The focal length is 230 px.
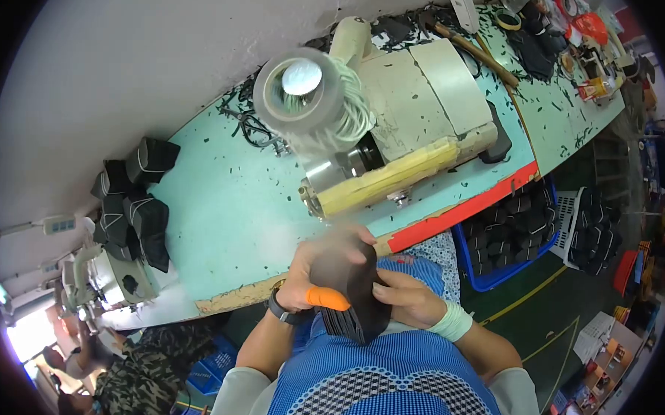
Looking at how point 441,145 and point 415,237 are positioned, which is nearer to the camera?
point 441,145

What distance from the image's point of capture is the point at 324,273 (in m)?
0.228

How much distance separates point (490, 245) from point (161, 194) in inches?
56.44

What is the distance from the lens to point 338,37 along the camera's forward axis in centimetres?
21.9

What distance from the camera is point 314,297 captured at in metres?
0.212

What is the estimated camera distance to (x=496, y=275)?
96.3 centimetres

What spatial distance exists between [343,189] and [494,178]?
391 mm

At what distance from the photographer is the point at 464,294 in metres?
1.188

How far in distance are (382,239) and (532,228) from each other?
0.931m

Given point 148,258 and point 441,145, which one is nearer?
point 441,145

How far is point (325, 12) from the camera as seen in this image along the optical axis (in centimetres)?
35.6

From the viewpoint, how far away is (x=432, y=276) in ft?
1.331

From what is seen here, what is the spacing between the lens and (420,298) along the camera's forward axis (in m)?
0.236

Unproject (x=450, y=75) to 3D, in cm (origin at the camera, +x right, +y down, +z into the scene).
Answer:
(20.2, -22.6, 30.4)

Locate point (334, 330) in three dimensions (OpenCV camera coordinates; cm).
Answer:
(0.2, 15.4, 25.7)

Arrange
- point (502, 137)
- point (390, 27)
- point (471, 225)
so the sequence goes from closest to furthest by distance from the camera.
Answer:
point (502, 137), point (390, 27), point (471, 225)

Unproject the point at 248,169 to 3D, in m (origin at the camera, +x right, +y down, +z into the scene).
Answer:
(-0.204, -0.092, 0.523)

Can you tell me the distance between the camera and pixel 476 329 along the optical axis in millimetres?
250

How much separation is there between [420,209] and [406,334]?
11.51 inches

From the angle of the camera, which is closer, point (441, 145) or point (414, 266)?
point (441, 145)

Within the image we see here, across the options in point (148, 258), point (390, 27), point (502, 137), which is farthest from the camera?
point (148, 258)

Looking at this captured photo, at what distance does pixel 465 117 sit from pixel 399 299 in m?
0.299

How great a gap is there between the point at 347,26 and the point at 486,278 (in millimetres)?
1274
